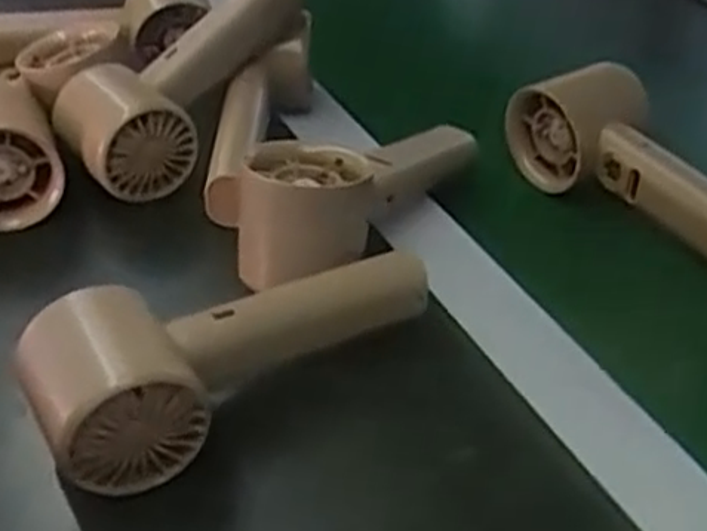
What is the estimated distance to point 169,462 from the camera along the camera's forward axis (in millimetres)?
356

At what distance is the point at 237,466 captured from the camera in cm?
36.8

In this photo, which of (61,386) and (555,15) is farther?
(555,15)

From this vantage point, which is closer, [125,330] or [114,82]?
[125,330]

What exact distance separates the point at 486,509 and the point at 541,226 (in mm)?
212

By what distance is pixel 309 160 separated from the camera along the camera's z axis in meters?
0.440

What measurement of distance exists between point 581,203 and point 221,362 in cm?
22.5

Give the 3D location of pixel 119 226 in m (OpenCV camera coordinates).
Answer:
(-0.121, -0.020, 0.508)

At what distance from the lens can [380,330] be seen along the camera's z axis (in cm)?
40.8

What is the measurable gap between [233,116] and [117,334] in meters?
0.185

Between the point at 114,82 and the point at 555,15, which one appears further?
the point at 555,15

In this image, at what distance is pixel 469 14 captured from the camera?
0.932 meters

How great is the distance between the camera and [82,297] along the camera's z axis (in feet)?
1.204

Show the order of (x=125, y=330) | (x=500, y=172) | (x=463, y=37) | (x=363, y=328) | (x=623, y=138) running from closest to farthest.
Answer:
(x=125, y=330) < (x=363, y=328) < (x=623, y=138) < (x=500, y=172) < (x=463, y=37)

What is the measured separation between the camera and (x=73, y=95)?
519mm

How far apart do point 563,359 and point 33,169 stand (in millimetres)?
279

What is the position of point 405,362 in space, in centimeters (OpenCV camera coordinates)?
(2.1, 4.0, 39.6)

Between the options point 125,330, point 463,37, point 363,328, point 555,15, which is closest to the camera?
point 125,330

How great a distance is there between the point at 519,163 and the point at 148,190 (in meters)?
0.199

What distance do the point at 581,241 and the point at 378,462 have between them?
196mm

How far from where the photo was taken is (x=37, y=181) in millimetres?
501

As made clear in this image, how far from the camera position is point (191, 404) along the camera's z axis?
1.137 ft

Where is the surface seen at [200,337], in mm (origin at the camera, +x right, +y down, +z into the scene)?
(-57, 27, 369)
